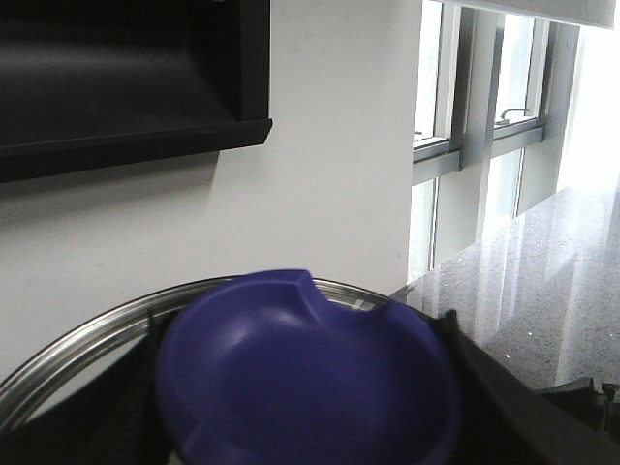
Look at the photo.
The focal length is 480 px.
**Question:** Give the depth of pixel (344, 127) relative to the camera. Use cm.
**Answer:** 63 centimeters

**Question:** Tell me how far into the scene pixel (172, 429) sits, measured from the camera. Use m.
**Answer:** 0.08 meters

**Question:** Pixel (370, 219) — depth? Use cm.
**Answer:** 72 centimeters

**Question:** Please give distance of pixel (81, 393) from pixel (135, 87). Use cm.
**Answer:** 33 centimeters

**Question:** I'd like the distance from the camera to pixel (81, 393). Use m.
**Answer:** 0.08 meters

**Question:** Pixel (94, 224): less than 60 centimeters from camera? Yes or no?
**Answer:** Yes

